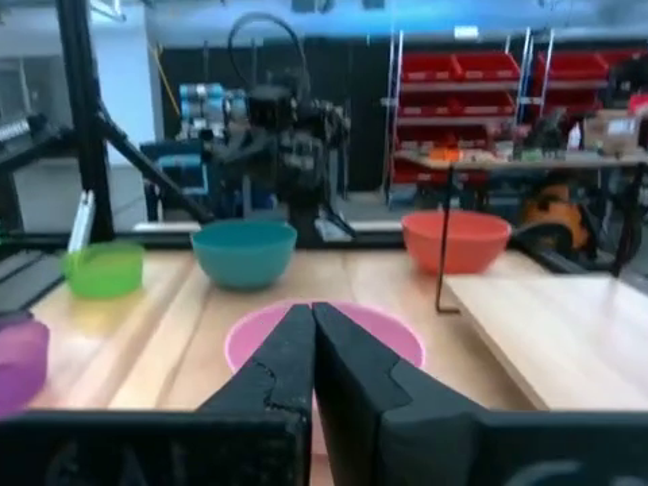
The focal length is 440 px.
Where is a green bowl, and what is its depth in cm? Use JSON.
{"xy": [103, 269], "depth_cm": 60.7}
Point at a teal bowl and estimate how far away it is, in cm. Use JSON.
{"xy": [234, 262], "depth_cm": 56.7}
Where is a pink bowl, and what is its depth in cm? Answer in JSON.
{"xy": [250, 331], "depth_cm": 36.8}
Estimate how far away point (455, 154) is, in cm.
310.9
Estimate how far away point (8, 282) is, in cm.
285.9
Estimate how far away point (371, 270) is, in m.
0.667
